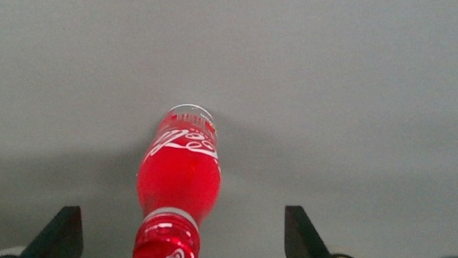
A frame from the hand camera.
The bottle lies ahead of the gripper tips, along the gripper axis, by 3.3 cm.
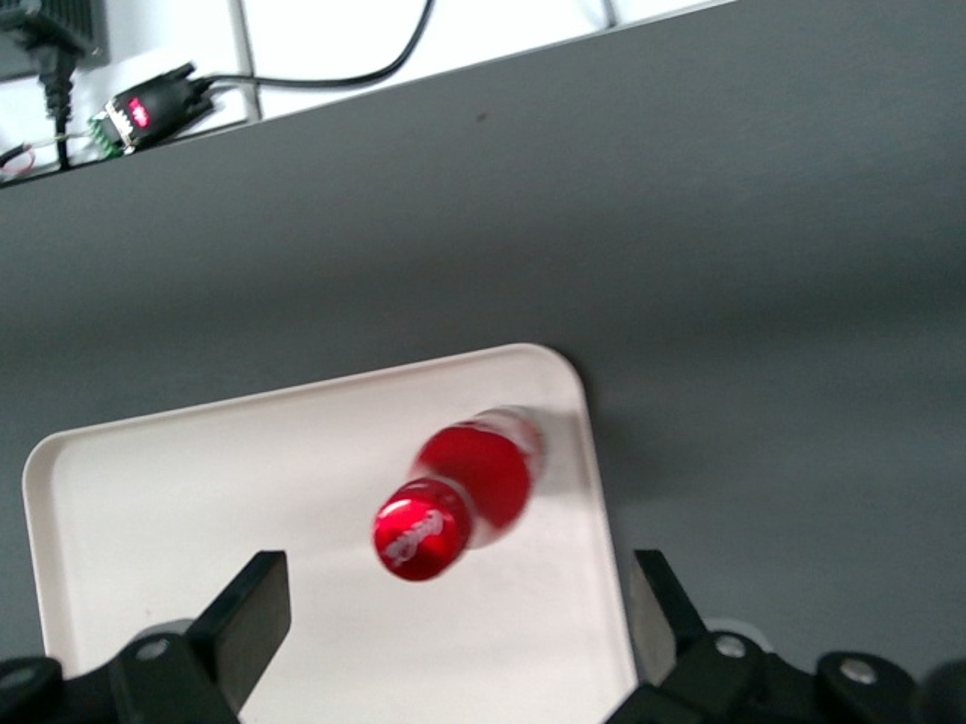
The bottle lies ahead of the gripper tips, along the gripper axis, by 8.0 cm.
